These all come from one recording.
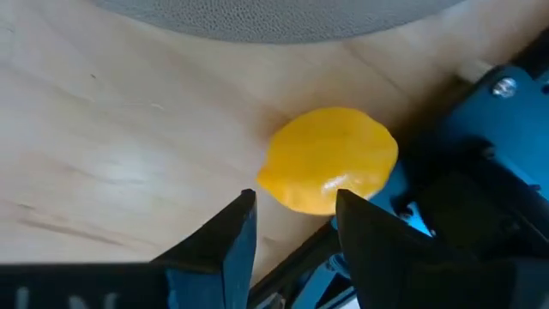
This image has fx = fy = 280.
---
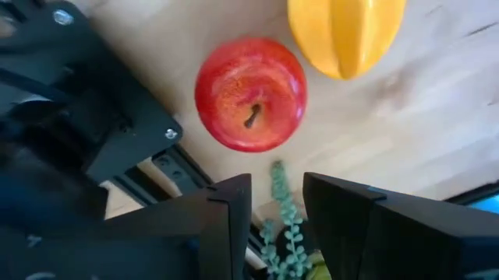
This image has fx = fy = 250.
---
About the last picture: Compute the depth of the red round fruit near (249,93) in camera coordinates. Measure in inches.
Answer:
It's roughly 6.1 inches from the lens.
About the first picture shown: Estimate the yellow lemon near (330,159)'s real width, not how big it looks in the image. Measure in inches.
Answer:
Probably around 2.4 inches.
